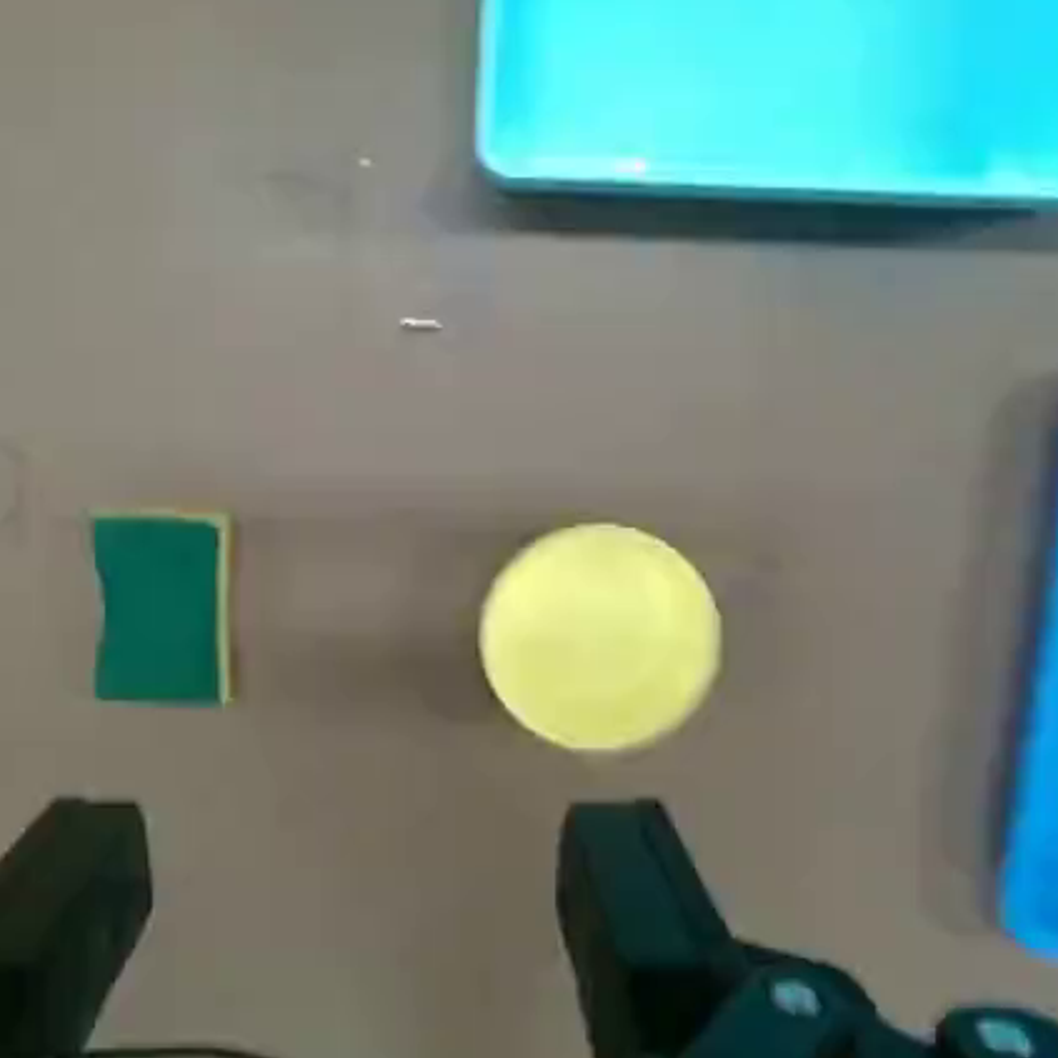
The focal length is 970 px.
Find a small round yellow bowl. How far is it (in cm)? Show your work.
Position in the image: (601, 621)
Edge pixels: (481, 636), (719, 636)
Apparent span = 719 - 481 = 238 px
Actual span ≈ 12.1 cm
Depth = focal length * actual span / apparent span = 970 * 12.1 / 238 = 49.3 cm
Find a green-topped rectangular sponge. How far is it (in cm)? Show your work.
Position in the image: (161, 564)
Edge pixels: (161, 513), (161, 701)
Apparent span = 701 - 513 = 188 px
Actual span ≈ 10.3 cm
Depth = focal length * actual span / apparent span = 970 * 10.3 / 188 = 53.1 cm
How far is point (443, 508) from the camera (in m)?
0.527
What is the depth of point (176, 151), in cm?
49.4
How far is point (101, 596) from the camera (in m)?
0.536
